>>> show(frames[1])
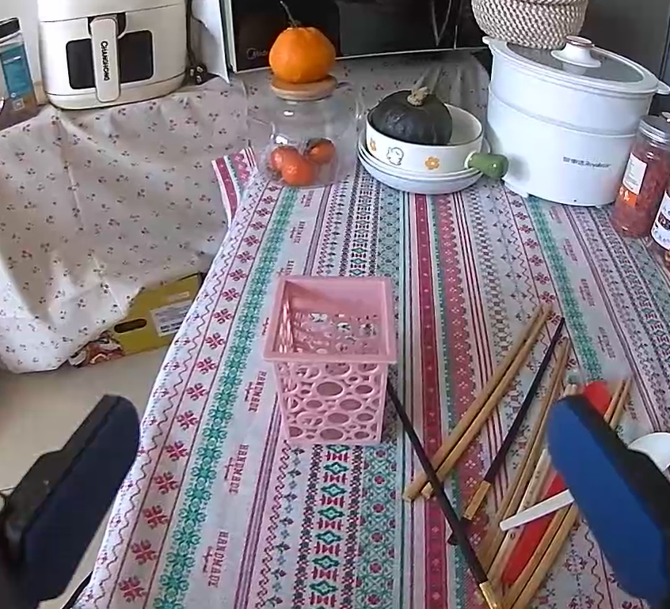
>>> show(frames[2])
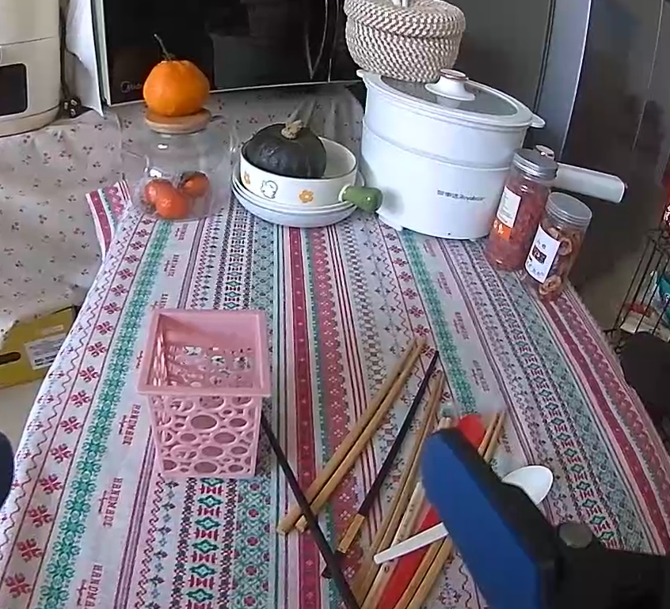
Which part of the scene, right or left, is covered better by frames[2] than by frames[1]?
Right
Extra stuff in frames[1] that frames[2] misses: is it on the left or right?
Left
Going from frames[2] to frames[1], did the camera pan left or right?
Left
